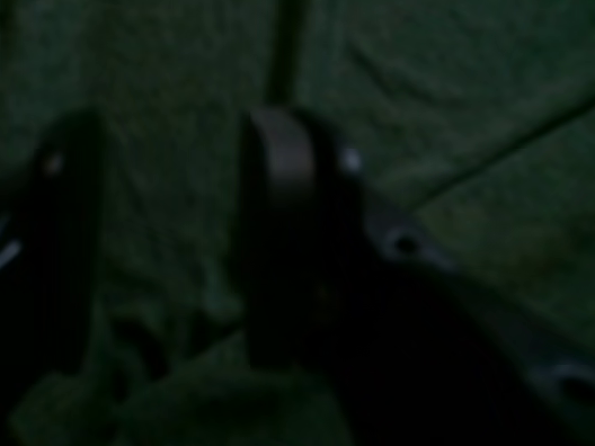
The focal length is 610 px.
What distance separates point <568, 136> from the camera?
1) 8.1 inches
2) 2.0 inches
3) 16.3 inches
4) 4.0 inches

1)

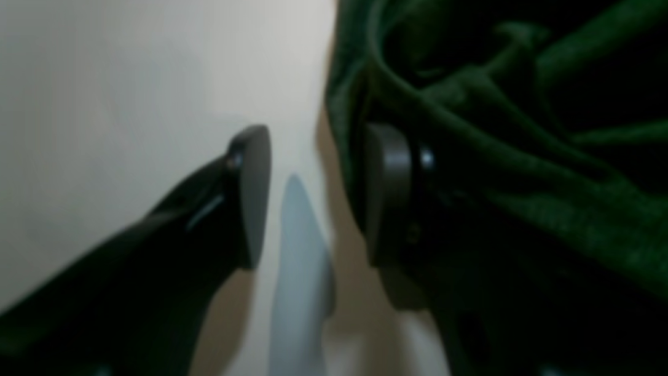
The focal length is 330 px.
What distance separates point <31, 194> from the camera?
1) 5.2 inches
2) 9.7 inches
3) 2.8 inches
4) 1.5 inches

1)

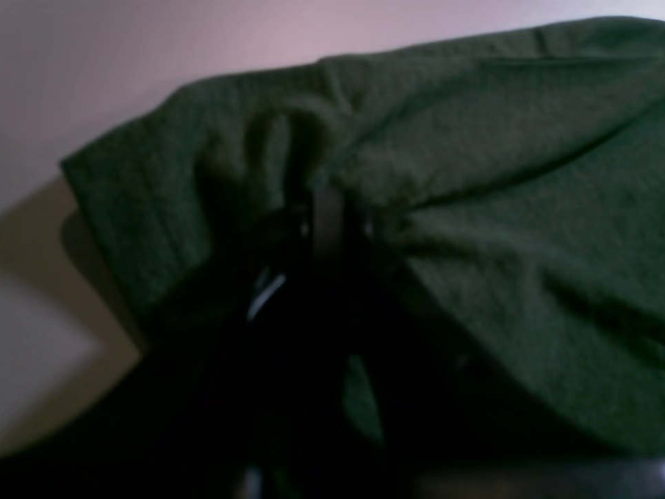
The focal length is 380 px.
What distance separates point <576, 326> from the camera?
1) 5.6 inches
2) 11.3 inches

1)

